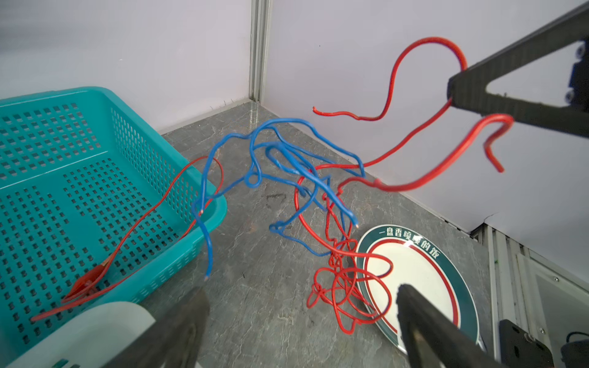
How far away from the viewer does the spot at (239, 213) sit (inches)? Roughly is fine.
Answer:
15 in
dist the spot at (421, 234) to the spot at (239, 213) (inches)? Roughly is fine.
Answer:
15 in
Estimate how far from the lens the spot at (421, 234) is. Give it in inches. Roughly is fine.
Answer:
17 in
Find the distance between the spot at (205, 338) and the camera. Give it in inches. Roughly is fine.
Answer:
10 in
